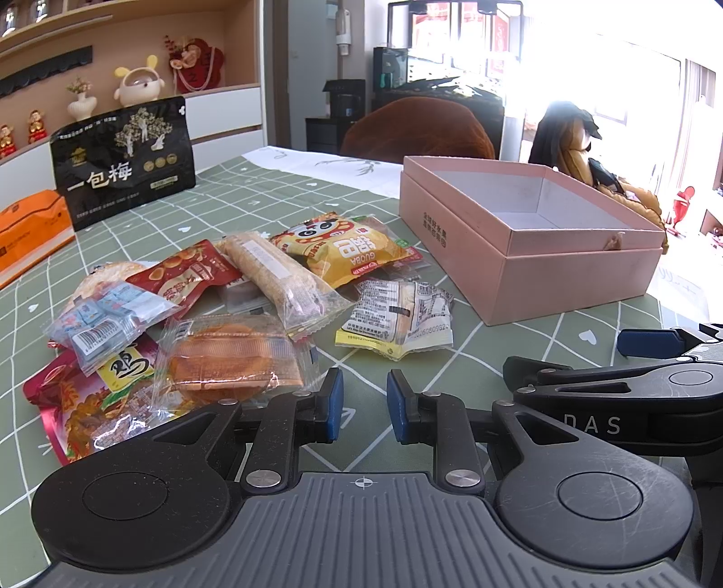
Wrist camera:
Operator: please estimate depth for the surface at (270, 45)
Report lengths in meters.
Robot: roughly 2.475 meters
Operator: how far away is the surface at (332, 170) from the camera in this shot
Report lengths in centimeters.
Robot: roughly 51.9 centimeters
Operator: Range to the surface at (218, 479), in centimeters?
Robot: roughly 5.6 centimeters
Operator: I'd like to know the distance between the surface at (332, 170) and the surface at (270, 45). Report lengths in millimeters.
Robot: roughly 3060 millimeters
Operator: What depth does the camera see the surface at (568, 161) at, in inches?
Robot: roughly 59.9 inches
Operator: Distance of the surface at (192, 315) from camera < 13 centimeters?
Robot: no
